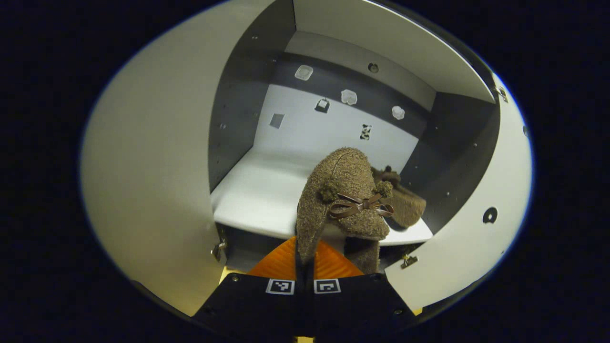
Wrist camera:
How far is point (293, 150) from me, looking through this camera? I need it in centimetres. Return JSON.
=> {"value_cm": 26.9}
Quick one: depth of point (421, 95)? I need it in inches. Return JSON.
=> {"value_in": 7.2}
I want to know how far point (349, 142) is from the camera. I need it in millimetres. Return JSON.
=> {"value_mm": 257}
